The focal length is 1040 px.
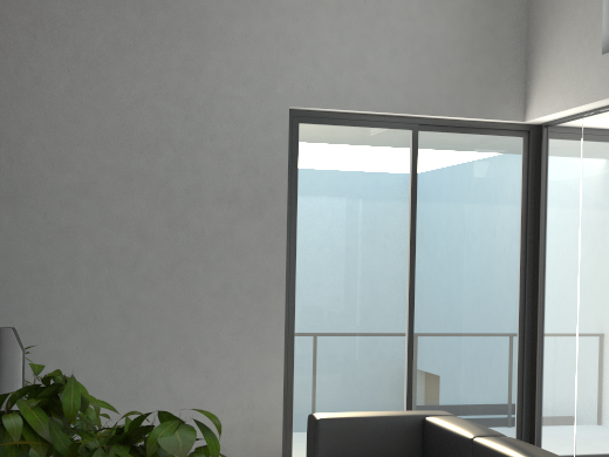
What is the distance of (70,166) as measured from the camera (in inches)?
281

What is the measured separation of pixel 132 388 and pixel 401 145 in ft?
8.69

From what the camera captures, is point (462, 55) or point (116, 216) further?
point (462, 55)

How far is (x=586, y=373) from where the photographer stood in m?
7.21

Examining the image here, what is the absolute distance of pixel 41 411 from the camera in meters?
1.41

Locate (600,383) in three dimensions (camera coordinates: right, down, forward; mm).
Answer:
(2031, 1065, 7014)

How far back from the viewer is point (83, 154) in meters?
7.16

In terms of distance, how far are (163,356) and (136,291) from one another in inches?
19.4

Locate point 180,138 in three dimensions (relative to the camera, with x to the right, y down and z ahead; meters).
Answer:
(-0.86, -0.62, 7.32)

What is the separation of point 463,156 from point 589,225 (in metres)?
1.19

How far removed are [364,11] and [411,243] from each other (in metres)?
1.74

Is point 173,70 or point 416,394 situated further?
point 416,394

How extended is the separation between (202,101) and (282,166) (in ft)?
2.39

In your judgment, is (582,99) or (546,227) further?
(546,227)

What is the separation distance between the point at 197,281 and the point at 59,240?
97 cm

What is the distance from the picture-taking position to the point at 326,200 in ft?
25.1

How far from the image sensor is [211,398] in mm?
7318

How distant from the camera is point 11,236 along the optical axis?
23.1 feet

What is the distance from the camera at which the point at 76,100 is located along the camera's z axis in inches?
282

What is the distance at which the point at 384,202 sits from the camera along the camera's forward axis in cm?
777

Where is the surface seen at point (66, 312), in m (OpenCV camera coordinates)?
(-1.61, 0.57, 7.10)
